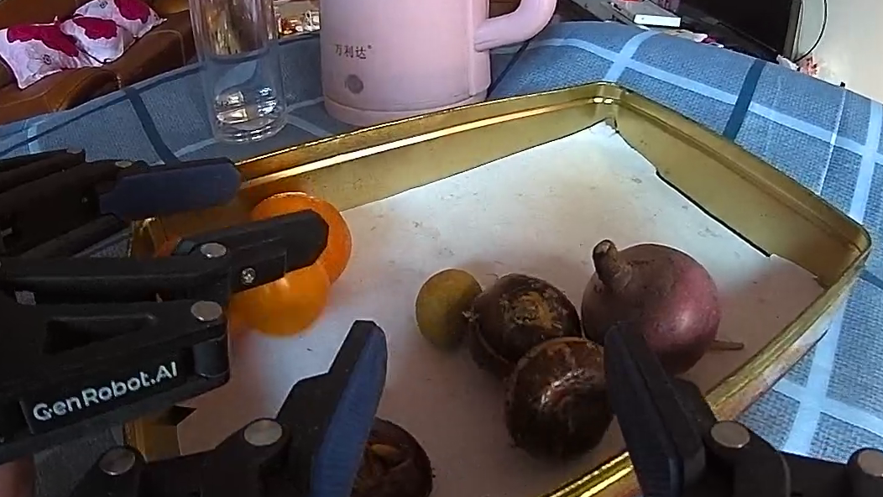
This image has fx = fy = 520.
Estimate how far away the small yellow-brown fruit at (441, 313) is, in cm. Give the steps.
Actual span ≈ 3.0 cm
Endpoints: (432, 343), (457, 269)
Apparent span = √((457 − 432)² + (343 − 269)²) = 78 px
Depth = focal length × actual span / apparent span = 520 × 3.0 / 78 = 20.0 cm
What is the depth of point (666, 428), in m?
0.077
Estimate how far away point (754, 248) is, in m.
0.254
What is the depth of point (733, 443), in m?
0.070
